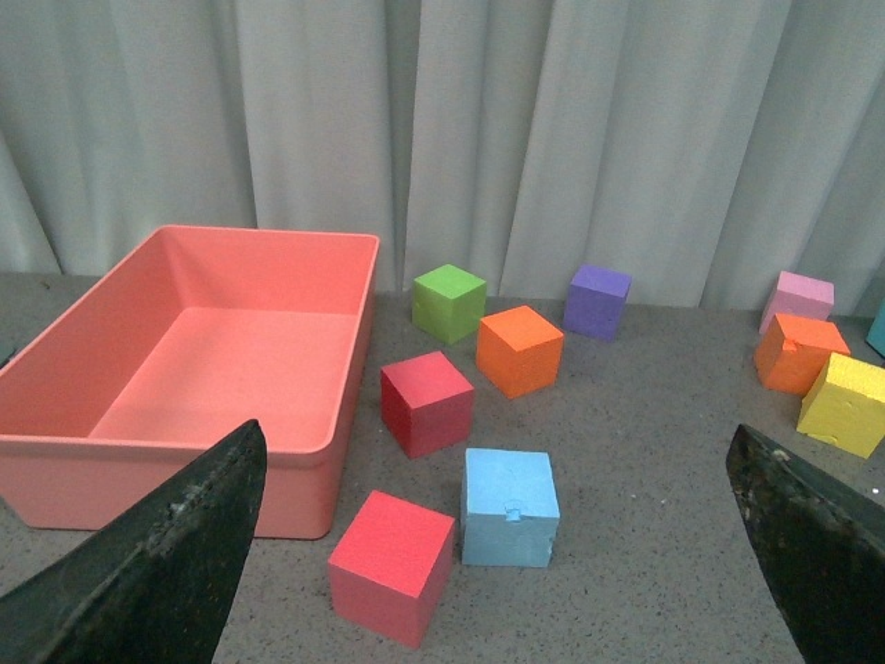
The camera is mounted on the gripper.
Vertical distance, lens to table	0.348 m.
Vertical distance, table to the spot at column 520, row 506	0.059 m.
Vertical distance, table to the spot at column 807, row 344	0.065 m.
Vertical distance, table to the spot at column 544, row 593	0.000 m.
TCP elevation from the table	0.277 m.
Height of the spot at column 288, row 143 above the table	0.179 m.
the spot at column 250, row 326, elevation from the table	0.000 m.
